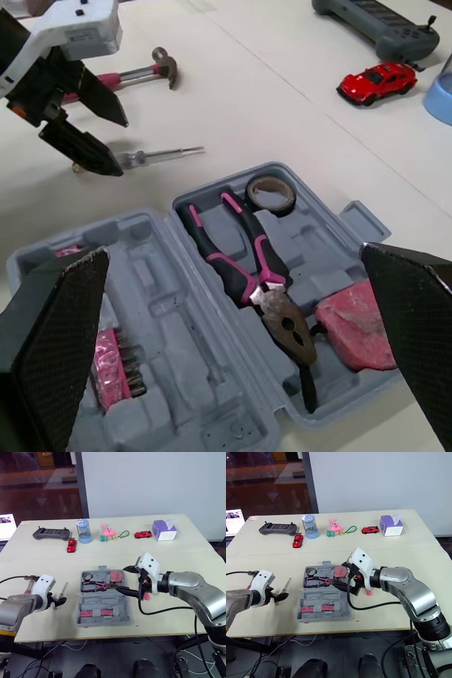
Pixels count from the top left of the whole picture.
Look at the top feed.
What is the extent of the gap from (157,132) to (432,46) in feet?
1.289

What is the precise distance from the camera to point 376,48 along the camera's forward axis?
511mm

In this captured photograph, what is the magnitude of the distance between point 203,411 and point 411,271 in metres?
0.177

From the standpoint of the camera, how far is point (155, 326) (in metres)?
0.249

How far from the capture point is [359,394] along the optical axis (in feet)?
0.708

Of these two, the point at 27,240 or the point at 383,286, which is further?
the point at 27,240

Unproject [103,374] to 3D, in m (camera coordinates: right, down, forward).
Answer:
(-0.074, 0.090, 0.216)

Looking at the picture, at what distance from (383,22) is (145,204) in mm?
427

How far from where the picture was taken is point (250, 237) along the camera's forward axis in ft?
0.960

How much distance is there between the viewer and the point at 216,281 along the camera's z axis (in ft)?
0.877

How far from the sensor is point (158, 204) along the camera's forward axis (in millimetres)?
330

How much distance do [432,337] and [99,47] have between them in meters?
0.272

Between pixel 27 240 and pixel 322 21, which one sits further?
pixel 322 21

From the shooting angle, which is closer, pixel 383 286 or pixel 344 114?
pixel 383 286

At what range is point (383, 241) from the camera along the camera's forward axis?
0.931ft

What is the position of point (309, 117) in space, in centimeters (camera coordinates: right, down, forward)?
(9.6, -12.6, 43.0)

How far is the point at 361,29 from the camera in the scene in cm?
54.0
